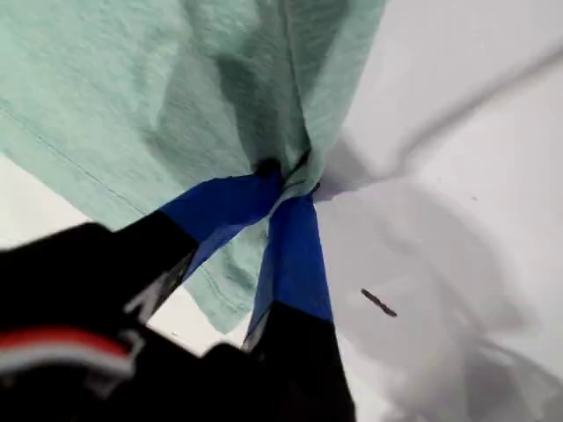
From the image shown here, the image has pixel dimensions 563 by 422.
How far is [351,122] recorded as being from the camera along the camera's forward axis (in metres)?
0.135

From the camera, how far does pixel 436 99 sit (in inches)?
4.82

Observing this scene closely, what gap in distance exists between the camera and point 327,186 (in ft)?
0.505

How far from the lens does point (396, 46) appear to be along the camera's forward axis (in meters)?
0.116

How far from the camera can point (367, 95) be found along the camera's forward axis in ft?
0.421

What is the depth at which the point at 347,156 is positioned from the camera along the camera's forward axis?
144mm

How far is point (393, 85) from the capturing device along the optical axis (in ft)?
0.406

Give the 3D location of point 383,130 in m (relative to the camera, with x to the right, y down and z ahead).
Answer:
(0.033, -0.025, 0.134)

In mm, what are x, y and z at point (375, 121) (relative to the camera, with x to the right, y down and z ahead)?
(30, -28, 133)

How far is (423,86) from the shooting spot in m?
0.121

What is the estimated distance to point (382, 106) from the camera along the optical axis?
0.129m

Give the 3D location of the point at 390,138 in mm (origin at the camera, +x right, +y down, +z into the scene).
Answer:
(35, -23, 135)
